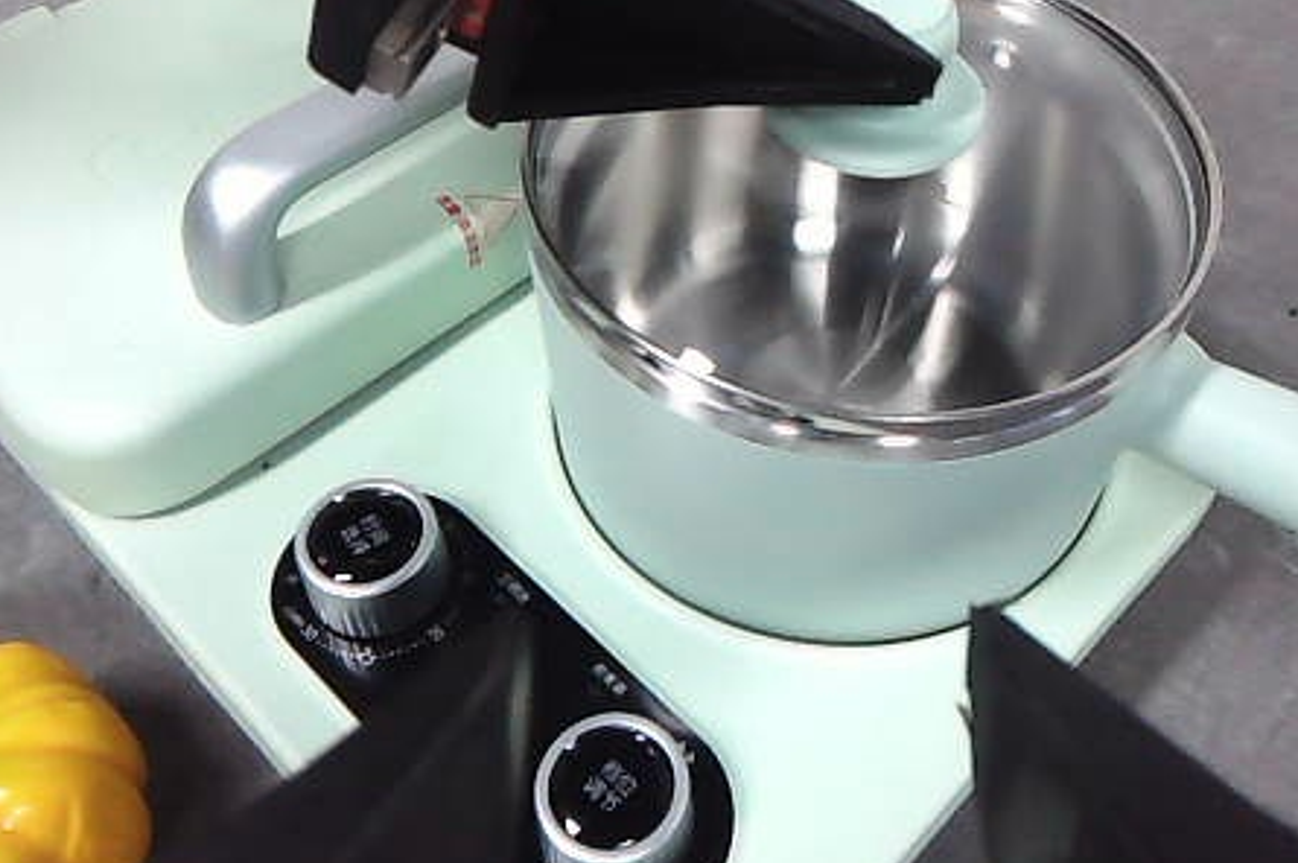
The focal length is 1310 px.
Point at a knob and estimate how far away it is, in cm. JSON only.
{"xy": [613, 797], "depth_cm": 27.8}
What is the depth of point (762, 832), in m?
0.292
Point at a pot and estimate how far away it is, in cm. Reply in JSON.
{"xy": [774, 482], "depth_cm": 27.6}
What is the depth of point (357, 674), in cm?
30.9
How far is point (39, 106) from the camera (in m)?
0.387
